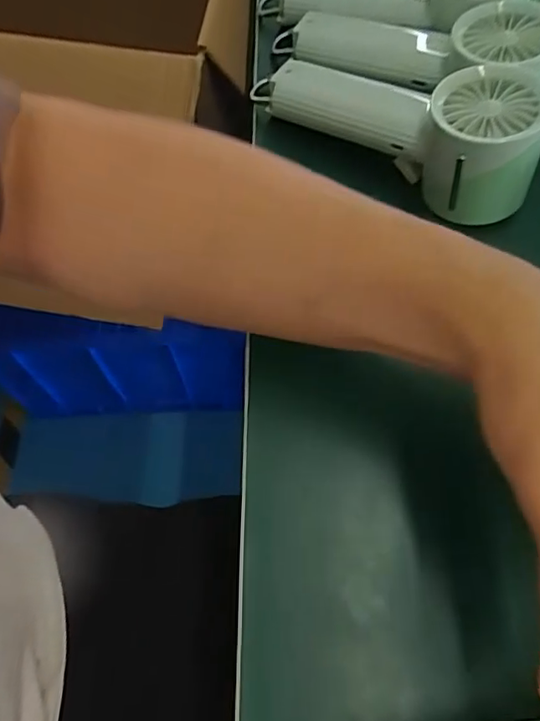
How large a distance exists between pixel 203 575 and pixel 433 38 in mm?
493

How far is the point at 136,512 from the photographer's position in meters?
0.522

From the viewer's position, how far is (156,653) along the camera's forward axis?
509mm

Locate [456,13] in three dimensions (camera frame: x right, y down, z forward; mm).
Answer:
(113, -210, 319)

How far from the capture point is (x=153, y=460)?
3.562ft

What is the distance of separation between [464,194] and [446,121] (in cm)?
4.1

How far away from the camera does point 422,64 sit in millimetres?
345

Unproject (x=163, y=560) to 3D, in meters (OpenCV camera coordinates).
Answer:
(-0.106, 0.200, 0.525)

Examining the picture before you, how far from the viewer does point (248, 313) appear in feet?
0.771

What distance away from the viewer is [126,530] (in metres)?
0.525

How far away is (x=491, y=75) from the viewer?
0.290 m

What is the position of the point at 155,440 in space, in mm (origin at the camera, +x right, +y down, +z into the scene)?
(-235, 164, 1086)

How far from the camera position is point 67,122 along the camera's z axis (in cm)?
23.7

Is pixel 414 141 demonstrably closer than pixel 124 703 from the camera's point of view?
Yes

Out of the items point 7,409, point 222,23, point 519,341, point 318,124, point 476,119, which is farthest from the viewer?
point 7,409

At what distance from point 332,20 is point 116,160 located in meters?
0.232

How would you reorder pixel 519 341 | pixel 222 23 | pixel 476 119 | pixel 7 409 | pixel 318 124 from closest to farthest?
pixel 519 341, pixel 476 119, pixel 318 124, pixel 222 23, pixel 7 409

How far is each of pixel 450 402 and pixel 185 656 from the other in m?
0.392

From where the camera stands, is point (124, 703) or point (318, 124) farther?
point (124, 703)

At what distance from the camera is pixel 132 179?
0.223 m

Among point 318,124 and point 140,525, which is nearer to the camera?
point 318,124

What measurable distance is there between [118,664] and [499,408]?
48.6 centimetres

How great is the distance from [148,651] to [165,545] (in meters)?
0.099
